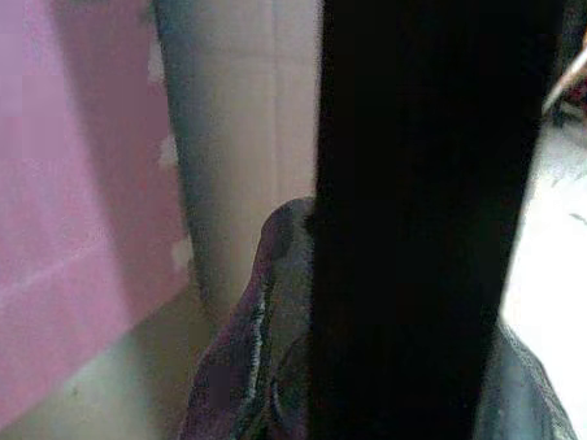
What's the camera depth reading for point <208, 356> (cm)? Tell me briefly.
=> It's about 6.9 centimeters away.
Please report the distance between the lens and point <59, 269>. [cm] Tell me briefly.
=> It's about 53.0 centimeters away.
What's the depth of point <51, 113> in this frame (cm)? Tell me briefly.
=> That's 49.1 centimeters.
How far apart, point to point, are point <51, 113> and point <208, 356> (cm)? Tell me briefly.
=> The distance is about 48.5 centimeters.
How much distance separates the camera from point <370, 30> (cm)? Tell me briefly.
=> Maybe 4.8 centimeters.
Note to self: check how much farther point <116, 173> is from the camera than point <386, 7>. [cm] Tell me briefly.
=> It's 52.6 centimeters farther away.
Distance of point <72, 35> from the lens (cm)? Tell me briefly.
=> About 49.6 centimeters.
